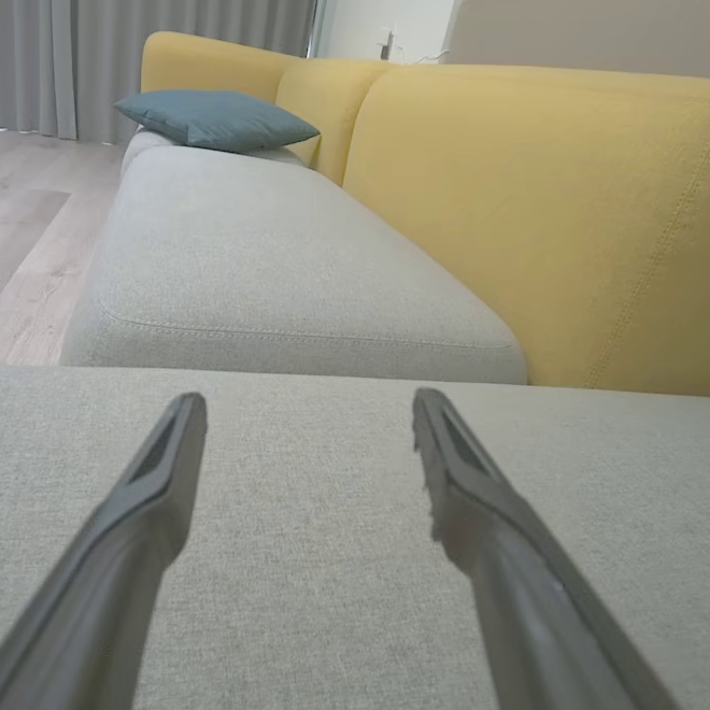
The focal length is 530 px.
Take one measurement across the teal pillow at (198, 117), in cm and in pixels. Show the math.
Real span ≈ 65.7 cm
Edges: (115, 107), (319, 132)
Apparent span = sqrt((319 - 115)^2 + (132 - 107)^2) = 206 px
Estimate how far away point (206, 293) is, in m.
0.580
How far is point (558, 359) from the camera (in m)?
0.688
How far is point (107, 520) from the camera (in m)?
0.076
